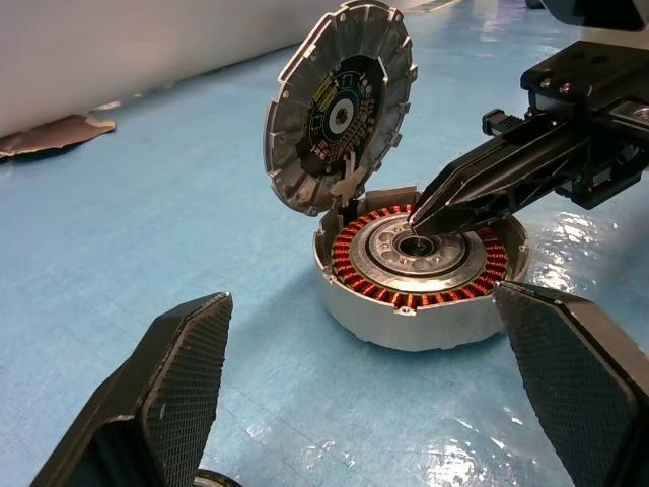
Out of the surface at (563, 456) and the surface at (87, 159), closest to the camera is the surface at (563, 456).
The distance between the camera and the surface at (608, 372) comes out to 0.06 metres.
Measured from the camera, the surface at (282, 247) is 0.24 metres away.
Of the surface at (269, 329) and the surface at (620, 446), the camera is farther from the surface at (269, 329).
The z-distance from the camera to the surface at (201, 244) is 0.25 metres.
The vector from the surface at (269, 329) to the surface at (563, 456) has a length of 0.13 metres.
